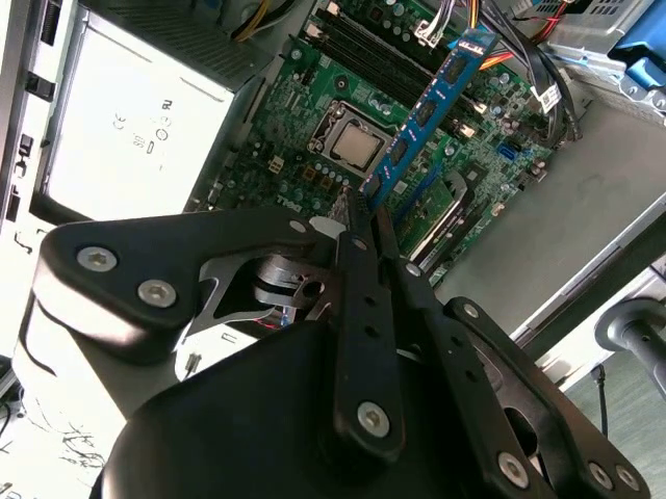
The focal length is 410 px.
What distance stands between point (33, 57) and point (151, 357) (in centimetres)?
20.1

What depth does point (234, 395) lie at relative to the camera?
67mm

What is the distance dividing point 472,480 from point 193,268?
2.52 inches

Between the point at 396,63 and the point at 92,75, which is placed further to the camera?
the point at 396,63

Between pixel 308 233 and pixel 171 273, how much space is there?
50 millimetres

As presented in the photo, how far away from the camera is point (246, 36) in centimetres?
31.8

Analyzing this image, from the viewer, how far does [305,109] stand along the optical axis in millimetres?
356

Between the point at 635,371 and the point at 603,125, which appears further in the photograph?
the point at 635,371

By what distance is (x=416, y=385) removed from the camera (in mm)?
88

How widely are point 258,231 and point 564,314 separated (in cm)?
24.2

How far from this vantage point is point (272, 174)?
0.387m

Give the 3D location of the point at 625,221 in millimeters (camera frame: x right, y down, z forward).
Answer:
(179, -15, 248)

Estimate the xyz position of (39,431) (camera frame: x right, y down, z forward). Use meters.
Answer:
(-1.274, 0.809, 1.774)

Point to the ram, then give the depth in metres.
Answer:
[429,105], 0.157 metres

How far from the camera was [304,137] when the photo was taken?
369mm

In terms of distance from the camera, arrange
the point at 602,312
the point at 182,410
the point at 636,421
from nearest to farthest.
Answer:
1. the point at 182,410
2. the point at 602,312
3. the point at 636,421

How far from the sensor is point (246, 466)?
0.190 ft

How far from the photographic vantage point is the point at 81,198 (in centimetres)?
24.6
